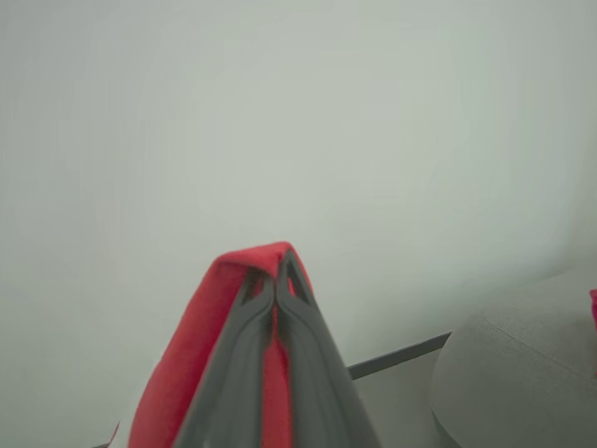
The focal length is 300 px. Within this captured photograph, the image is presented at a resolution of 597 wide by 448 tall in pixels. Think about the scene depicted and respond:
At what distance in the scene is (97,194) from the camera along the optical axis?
0.470 m

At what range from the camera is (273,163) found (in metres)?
0.597

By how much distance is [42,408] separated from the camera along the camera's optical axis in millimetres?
513

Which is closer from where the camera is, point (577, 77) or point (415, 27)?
point (415, 27)

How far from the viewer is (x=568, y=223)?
1209 mm

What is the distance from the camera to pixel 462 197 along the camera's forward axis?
2.879ft

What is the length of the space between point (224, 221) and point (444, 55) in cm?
60.0

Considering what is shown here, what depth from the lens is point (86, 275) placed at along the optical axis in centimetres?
49.3

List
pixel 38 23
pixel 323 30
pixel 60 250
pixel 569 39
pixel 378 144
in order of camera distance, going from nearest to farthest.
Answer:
pixel 38 23
pixel 60 250
pixel 323 30
pixel 378 144
pixel 569 39

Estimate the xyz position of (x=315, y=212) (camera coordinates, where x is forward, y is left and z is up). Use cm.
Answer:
(67.5, -3.8, 2.5)

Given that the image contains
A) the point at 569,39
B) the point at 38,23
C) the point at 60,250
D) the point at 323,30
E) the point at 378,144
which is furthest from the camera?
the point at 569,39

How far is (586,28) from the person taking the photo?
84.1 centimetres

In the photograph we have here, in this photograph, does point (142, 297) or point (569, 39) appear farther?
point (569, 39)

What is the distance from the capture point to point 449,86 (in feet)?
2.351

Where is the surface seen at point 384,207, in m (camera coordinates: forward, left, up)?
(0.759, -0.211, 0.040)

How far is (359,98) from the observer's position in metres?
0.637

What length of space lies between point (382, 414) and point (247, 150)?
675 millimetres

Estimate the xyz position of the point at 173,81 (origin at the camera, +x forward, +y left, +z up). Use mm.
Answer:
(478, 200, 230)

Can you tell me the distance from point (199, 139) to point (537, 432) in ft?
2.233

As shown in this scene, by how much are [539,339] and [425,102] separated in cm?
52.2

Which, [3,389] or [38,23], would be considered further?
[3,389]

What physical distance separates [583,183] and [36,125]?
1.637 metres

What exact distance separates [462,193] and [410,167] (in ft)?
0.751
